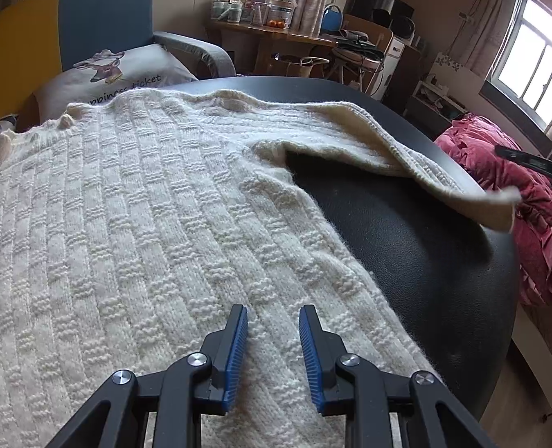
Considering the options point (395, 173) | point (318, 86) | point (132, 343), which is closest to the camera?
point (132, 343)

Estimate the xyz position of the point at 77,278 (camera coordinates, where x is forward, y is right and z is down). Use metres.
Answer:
(0.111, -0.117, 0.029)

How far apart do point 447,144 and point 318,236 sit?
796mm

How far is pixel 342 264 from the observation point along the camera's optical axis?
0.152 m

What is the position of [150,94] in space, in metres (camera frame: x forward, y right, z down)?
(0.249, -0.151, -0.161)

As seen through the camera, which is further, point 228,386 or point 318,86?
point 318,86

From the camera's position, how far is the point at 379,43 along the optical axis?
144.6cm

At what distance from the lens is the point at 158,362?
9.6 cm

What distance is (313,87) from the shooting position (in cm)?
42.7

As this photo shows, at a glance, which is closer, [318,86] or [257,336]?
[257,336]

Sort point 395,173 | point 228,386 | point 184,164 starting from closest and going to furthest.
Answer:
1. point 228,386
2. point 184,164
3. point 395,173

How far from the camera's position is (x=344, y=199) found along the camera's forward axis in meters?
0.208

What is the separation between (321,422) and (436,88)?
8.954 feet

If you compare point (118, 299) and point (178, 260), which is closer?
point (118, 299)

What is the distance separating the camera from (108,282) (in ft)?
0.378

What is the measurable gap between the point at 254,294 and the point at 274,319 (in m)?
0.017

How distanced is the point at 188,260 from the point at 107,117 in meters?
0.225

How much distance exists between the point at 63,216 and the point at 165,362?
13.3 centimetres

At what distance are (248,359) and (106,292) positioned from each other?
0.281 ft

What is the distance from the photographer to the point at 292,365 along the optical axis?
10.9 cm

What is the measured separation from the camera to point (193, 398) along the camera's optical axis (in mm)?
57

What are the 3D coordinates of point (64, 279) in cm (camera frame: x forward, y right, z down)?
(10.7, -12.7, 3.0)

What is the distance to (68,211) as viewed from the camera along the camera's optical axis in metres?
0.140
